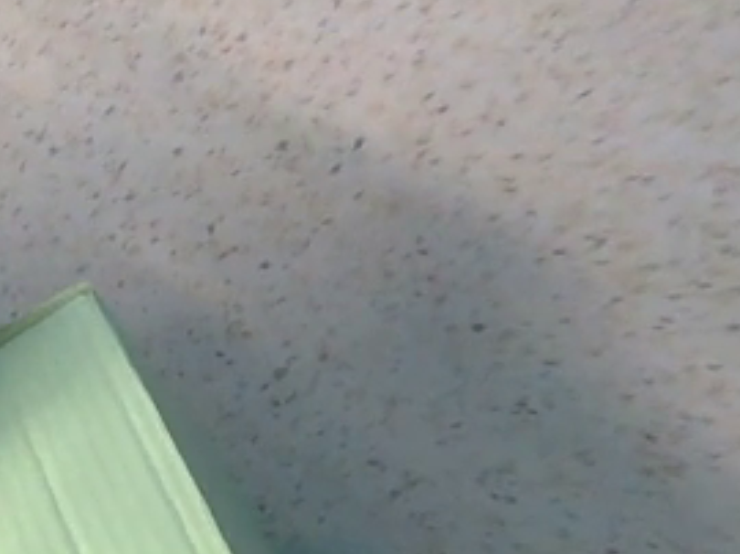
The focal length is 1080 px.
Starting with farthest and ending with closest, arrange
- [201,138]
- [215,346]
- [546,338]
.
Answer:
[201,138] → [215,346] → [546,338]

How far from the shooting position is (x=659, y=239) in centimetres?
32.9

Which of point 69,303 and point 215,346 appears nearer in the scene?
point 69,303

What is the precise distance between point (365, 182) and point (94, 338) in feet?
0.571

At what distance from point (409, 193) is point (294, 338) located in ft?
0.199

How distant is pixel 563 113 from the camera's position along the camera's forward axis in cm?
35.6

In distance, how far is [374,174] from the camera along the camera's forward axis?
362 mm

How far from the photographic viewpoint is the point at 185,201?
37.4cm

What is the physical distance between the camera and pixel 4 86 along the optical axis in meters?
0.418

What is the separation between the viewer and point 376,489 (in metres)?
0.314

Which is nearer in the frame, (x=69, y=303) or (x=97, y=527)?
(x=97, y=527)

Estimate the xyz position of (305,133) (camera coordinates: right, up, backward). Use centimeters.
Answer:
(-2.3, 4.9, -37.5)

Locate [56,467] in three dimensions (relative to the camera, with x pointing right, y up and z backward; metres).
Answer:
(-0.056, -0.034, -0.187)

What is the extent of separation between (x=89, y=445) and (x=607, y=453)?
16.6 cm

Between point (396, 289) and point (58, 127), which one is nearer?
point (396, 289)

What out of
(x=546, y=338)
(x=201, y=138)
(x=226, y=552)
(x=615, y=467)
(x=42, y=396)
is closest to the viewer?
(x=226, y=552)

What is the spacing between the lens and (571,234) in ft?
1.104

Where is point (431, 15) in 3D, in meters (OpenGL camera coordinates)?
(0.020, 0.090, -0.385)

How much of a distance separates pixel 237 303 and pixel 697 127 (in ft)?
0.503

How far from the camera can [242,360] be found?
0.342 metres

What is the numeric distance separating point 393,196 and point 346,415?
0.076m

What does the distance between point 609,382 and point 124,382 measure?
165 mm

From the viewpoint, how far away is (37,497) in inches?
7.27
